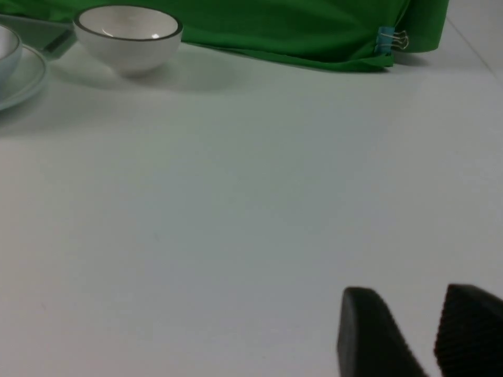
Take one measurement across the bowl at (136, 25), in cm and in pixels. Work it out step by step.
Real size ≈ 10.5 cm
Edge pixels: (76, 34), (178, 46)
Size in pixels = sqrt((178 - 76)^2 + (46 - 34)^2) = 103 px
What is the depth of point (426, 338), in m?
0.284
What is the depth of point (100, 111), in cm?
46.6
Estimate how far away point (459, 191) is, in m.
0.419
